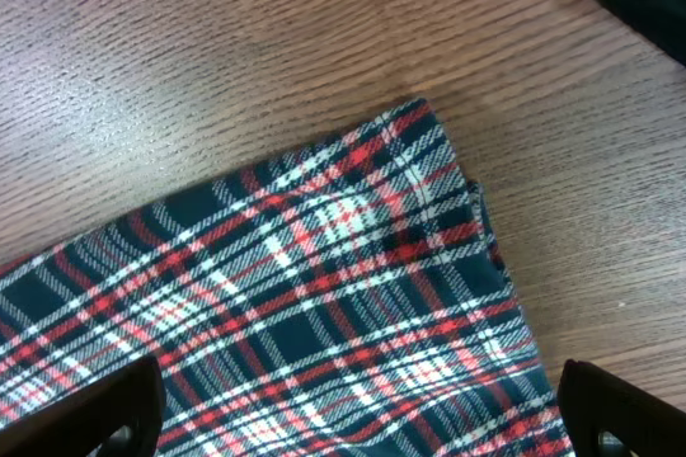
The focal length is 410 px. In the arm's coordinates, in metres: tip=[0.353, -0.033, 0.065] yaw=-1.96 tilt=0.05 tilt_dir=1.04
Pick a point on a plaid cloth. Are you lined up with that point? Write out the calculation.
Plaid cloth: pixel (305, 281)
Spot straight below the gripper: (378, 260)
Gap right in the image ≈ -0.029 m
Gap up in the image ≈ -0.016 m
Image right, in the arm's axes = (cos(yaw), sin(yaw)) = (cos(-1.96), sin(-1.96)) = (-0.379, -0.925)
Image up, in the arm's axes = (-sin(yaw), cos(yaw)) = (0.925, -0.379)
Move = gap right × image right + gap up × image up = -0.029 × (-0.379, -0.925) + (-0.016) × (0.925, -0.379) = (-0.004, 0.033) m
New position = tip + move = (0.353, -0.033) + (-0.004, 0.033) = (0.349, 0.000) m
Length of the move = √((-0.004)² + 0.033²) = 0.033 m
Lined up (within 0.02 m)? 0.033 ≥ 0.02, so no
